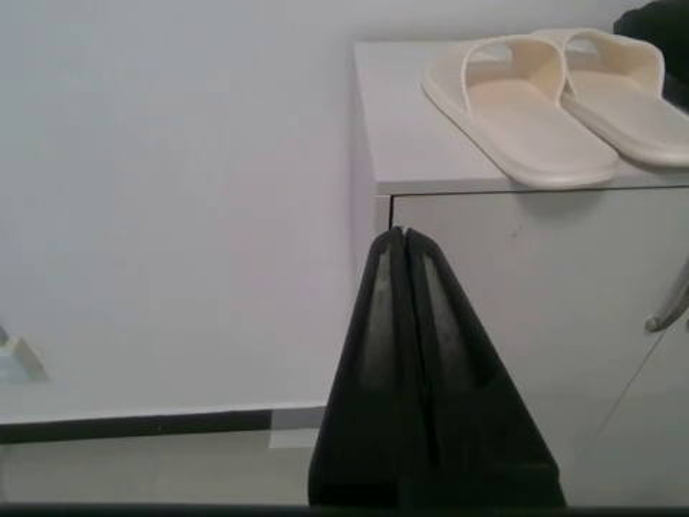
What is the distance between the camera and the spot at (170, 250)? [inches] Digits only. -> 22.2
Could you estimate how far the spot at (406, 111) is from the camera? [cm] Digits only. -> 29.6
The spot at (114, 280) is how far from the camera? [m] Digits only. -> 0.587
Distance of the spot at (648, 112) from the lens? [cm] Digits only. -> 27.0
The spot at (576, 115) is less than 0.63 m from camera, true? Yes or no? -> Yes
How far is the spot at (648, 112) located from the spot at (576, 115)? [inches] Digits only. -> 1.6
